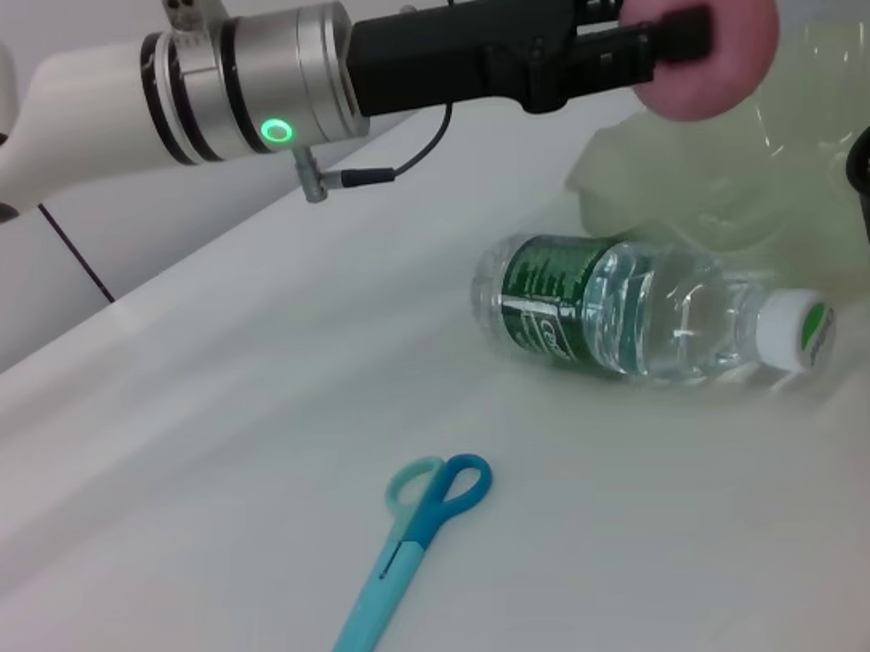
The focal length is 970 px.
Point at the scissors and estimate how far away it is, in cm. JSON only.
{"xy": [404, 563], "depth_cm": 40.2}
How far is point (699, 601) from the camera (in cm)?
33.4
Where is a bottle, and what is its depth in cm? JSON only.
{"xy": [652, 306], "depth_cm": 40.6}
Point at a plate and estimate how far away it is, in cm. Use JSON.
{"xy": [781, 178], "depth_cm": 53.8}
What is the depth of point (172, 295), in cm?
78.7
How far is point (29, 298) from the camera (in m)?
0.82
